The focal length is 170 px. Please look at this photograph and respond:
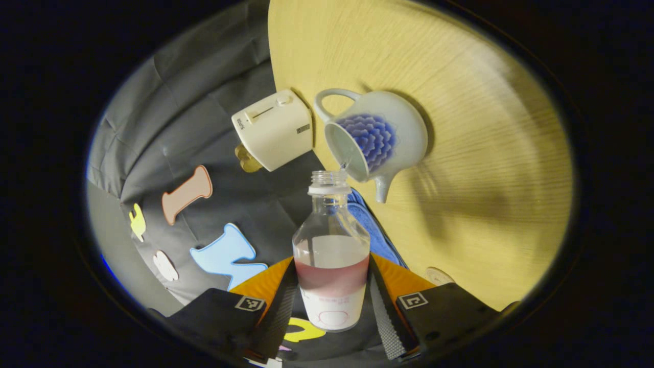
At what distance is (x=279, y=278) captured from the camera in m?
0.096

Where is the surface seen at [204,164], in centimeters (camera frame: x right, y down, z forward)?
(-38.4, -8.2, 39.9)

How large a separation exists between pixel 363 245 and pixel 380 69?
0.175 meters

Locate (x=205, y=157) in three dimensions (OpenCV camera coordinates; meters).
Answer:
(-0.377, -0.106, 0.393)

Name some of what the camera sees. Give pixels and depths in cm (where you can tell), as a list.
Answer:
- toaster (273,130)
- blue cloth (370,230)
- bottle (331,261): 9.9 cm
- teapot (375,138)
- table (486,153)
- round coaster (438,276)

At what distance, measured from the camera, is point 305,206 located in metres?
0.544

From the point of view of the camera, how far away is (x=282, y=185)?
54.0 centimetres

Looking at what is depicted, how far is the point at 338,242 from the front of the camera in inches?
4.04

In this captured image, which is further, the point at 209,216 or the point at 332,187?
the point at 209,216

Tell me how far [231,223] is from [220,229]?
57 mm

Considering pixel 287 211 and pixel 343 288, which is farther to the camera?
pixel 287 211

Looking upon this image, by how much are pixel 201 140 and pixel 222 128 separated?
8.1 cm

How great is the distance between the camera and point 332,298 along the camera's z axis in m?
0.100

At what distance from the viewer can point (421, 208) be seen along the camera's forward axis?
0.199m

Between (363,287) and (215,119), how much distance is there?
55.6cm

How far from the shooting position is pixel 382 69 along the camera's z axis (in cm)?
10.8

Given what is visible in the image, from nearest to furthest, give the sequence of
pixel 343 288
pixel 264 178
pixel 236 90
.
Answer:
pixel 343 288, pixel 236 90, pixel 264 178

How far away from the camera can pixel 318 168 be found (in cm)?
56.6
